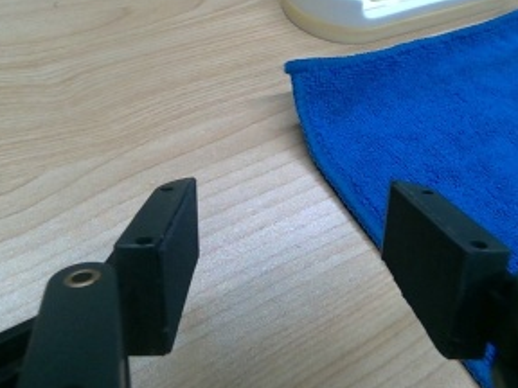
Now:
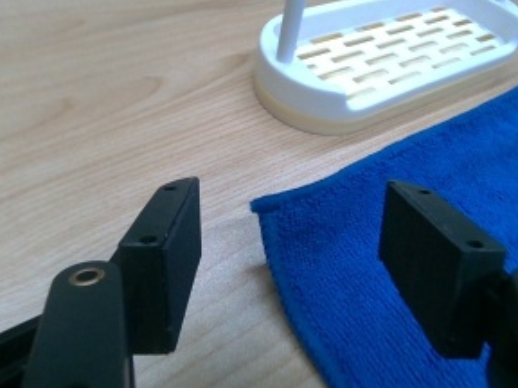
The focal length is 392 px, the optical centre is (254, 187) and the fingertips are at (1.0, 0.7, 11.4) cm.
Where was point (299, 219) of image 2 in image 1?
[322, 82]
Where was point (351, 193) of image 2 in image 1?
[365, 74]
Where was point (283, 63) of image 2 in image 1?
out of view
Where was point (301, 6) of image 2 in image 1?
out of view
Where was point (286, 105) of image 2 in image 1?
[310, 14]
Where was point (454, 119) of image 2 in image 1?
[456, 31]
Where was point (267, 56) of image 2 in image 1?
out of view
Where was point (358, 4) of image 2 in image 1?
out of view
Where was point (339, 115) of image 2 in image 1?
[355, 23]
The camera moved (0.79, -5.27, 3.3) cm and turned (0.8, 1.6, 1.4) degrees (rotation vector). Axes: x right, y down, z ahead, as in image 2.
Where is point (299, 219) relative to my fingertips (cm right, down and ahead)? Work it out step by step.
Same point in image 1: (322, 82)
Lens distortion: small
Without the rotation = (322, 82) rotated by (-0.8, -1.6, -1.4) degrees = (308, 87)
Disparity in y = 87 - 219 = -132 px
Pixels from centre = 87 - 187 = -100 px
Depth = (focal length * move down - pixels from centre * move ahead) / disparity = (392 * (-5.27) - (-100) * 3.3) / (-132) = (-2065.84 - (-330)) / (-132) = -1735.84 / (-132) = 13.2 cm
Right of the camera = (x - centre x) * depth / focal length = (299 - 254) * 13.2 / 392 = 1.5 cm
Down from the camera = (y - centre y) * depth / focal length = (219 - 187) * 13.2 / 392 = 1.1 cm
From the fingertips = (right, down, depth) - fingertips = (1.5, 1.1, 13.2) - (1.0, 0.7, 11.4) = (0.5, 0.4, 1.8) cm
Between the fingers? no
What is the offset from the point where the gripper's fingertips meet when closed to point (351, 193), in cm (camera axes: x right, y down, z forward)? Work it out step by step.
Same point in image 1: (365, 74)
Lens distortion: small
Without the rotation = (365, 74) rotated by (-0.8, -1.6, -1.4) degrees = (350, 78)
Disparity in y = 78 - 193 = -115 px
Pixels from centre = 78 - 187 = -109 px
Depth = (focal length * move down - pixels from centre * move ahead) / disparity = (392 * (-5.27) - (-109) * 3.3) / (-115) = (-2065.84 - (-359.7)) / (-115) = -1706.14 / (-115) = 14.8 cm
Right of the camera = (x - centre x) * depth / focal length = (351 - 254) * 14.8 / 392 = 3.7 cm
Down from the camera = (y - centre y) * depth / focal length = (193 - 187) * 14.8 / 392 = 0.2 cm
From the fingertips = (right, down, depth) - fingertips = (3.7, 0.2, 14.8) - (1.0, 0.7, 11.4) = (2.7, -0.5, 3.4) cm
Between the fingers? no
